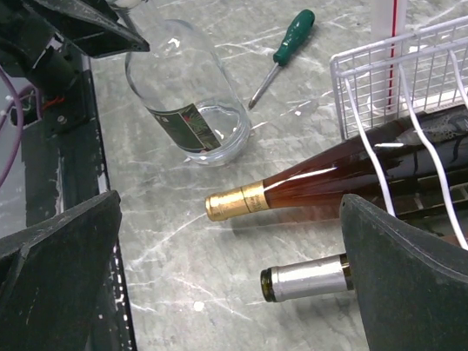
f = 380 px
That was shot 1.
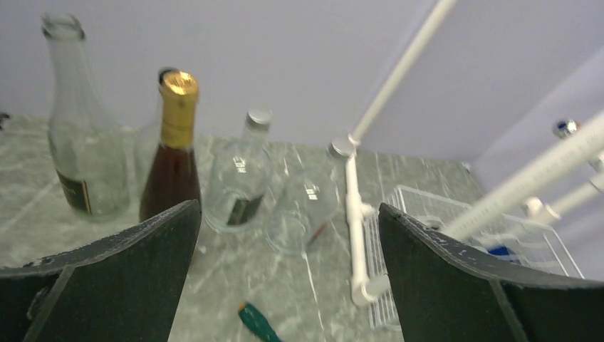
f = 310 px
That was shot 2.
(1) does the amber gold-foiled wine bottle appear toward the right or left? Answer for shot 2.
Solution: Left
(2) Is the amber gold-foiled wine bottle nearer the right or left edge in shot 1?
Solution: Right
